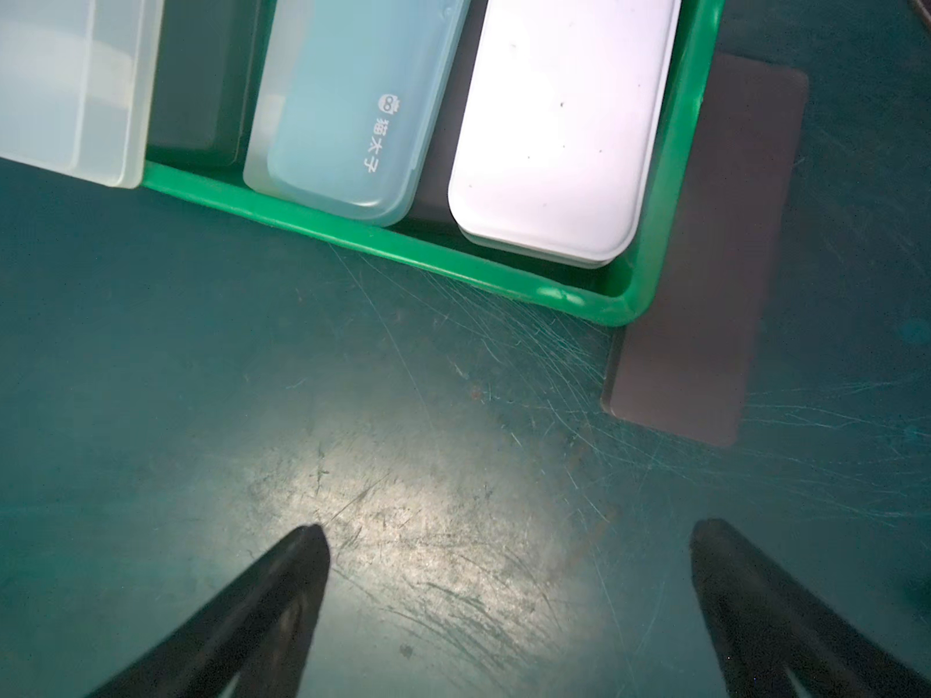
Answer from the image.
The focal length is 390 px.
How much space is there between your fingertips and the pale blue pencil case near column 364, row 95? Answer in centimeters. 20.4
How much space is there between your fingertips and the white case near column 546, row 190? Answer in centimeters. 14.3
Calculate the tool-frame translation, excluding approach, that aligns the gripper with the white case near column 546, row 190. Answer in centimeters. 1.9 to the right, 6.2 up
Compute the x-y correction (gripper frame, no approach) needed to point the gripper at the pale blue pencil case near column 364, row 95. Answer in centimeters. 7.1 to the left, 10.0 up
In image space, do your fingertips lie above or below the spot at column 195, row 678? above
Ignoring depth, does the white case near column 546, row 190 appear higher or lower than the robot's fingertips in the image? higher
